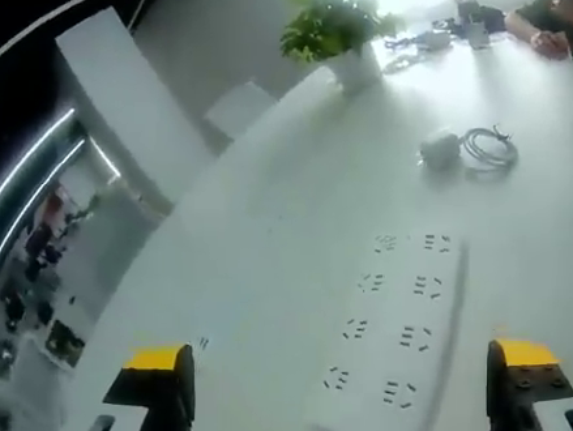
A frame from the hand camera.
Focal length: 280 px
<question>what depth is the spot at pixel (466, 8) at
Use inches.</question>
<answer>Depth: 19.3 inches.</answer>
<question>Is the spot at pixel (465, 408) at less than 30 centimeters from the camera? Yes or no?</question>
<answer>yes</answer>
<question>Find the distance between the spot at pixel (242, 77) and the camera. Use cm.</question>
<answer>248.2 centimeters.</answer>
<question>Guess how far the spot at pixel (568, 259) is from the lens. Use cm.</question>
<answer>14.0 centimeters from the camera.</answer>
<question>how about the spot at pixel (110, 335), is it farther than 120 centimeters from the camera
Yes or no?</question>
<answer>no</answer>
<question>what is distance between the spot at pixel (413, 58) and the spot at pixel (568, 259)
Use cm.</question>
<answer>About 80.3 centimeters.</answer>
